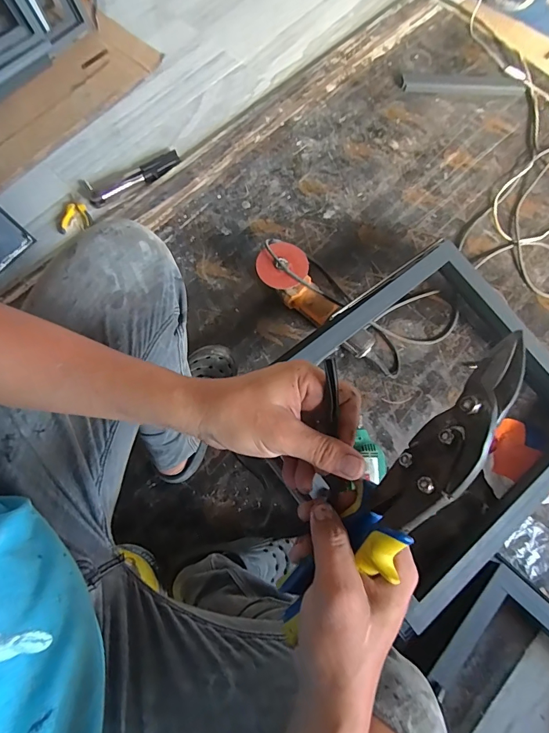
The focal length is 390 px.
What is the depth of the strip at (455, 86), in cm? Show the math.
Edges: (401, 83), (525, 87)
Physical size ≈ 34.1 cm
Size in pixels = √((525 - 401)² + (87 - 83)²) = 124 px
Depth = focal length · physical size / size in pixels = 390 · 34.1 / 124 = 107.2 cm
